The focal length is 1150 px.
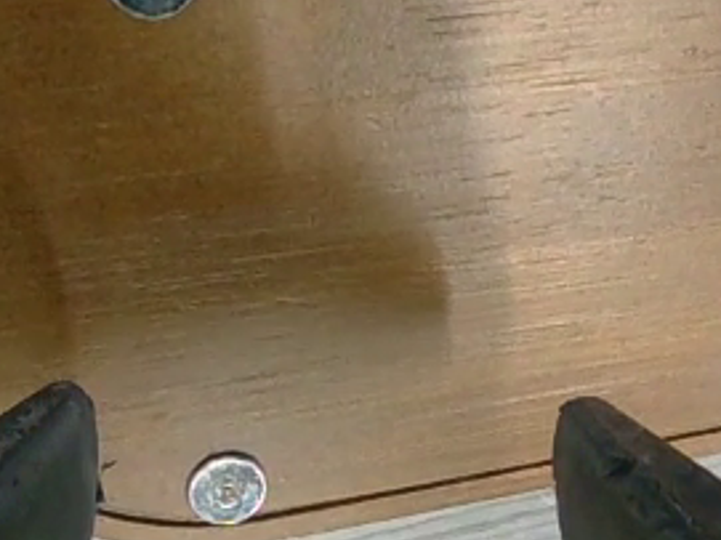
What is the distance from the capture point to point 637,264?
0.567ft

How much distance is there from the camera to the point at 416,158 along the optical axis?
15.6cm

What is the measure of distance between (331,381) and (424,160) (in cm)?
3.5

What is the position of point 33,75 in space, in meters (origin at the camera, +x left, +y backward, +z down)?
(0.040, -0.138, -0.023)

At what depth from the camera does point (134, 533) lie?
16.8 cm

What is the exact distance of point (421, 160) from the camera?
156 mm

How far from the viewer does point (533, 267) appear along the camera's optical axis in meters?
0.17

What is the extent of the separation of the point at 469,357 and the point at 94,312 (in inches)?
2.18

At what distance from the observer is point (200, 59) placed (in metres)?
0.14

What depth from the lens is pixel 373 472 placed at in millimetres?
176

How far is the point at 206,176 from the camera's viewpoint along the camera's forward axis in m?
0.15

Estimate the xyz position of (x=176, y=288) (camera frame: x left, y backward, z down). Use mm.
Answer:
(25, -155, 3)

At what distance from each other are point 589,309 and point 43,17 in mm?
89

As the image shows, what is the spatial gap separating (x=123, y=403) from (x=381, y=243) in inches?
1.67

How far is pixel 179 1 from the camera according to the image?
5.45 inches

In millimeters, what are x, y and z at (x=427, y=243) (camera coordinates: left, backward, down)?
(-9, -162, -4)
